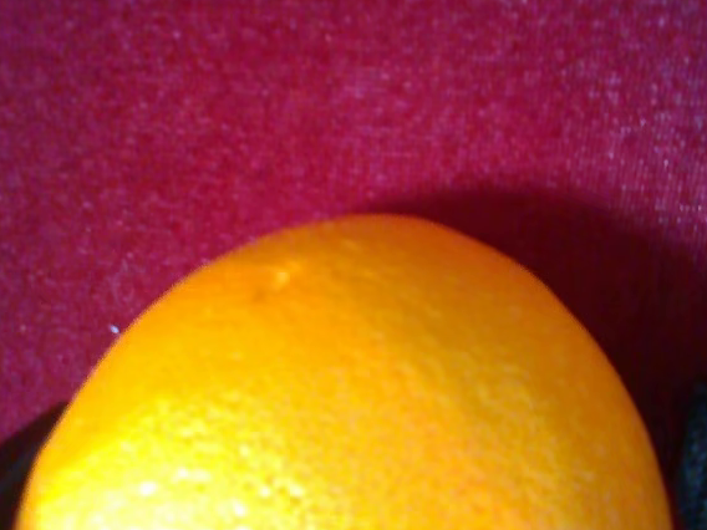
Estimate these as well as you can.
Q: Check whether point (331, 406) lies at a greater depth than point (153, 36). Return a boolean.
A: False
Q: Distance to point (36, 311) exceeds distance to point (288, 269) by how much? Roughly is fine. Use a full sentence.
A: The front-to-back separation from point (288, 269) back to point (36, 311) is 6 centimetres.
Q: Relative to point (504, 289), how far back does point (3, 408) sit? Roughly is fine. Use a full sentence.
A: The depth of point (3, 408) exceeds that of point (504, 289) by 7 centimetres.
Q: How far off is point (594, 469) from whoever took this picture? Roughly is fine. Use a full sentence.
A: From where the picture was taken, point (594, 469) is about 7 centimetres away.
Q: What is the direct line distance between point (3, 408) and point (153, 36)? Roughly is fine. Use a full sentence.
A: Point (153, 36) lies at a distance from point (3, 408) of about 8 centimetres.
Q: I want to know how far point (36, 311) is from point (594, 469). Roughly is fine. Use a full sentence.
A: The segment joining point (36, 311) and point (594, 469) has a length of 10 centimetres.
